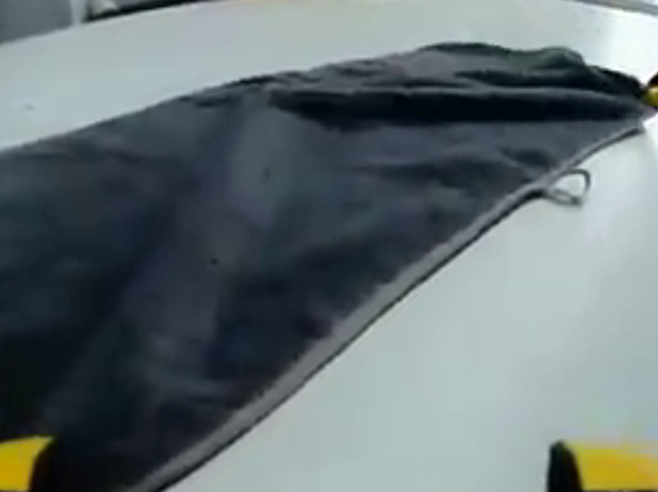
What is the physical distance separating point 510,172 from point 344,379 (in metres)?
0.195

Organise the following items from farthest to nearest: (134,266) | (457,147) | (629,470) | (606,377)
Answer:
(457,147) → (134,266) → (606,377) → (629,470)

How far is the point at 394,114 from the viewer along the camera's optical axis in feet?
1.297

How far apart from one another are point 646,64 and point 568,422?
0.752m

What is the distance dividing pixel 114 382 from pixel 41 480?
0.082m

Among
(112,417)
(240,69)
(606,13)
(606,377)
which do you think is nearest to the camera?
(112,417)

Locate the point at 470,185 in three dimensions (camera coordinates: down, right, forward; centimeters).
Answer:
(-3.5, 8.3, 30.4)

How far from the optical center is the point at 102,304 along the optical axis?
206mm

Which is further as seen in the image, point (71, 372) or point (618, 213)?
point (618, 213)

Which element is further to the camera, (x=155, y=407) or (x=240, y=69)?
(x=240, y=69)

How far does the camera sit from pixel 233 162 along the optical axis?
316mm

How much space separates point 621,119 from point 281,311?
0.383 m

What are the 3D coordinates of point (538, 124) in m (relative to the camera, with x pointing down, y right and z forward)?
(-0.096, 0.171, 0.400)

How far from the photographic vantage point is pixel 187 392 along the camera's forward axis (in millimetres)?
169

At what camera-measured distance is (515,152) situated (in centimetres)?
34.6

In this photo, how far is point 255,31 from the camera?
77.8 centimetres

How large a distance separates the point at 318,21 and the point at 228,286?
0.766 metres

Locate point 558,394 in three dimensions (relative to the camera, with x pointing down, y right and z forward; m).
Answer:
(0.056, 0.084, 0.177)

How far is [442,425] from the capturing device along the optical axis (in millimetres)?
168

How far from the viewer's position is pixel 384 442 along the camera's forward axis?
0.163 meters

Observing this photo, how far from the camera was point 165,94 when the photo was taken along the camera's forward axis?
0.486 m

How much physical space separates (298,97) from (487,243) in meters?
0.203

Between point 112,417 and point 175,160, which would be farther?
point 175,160
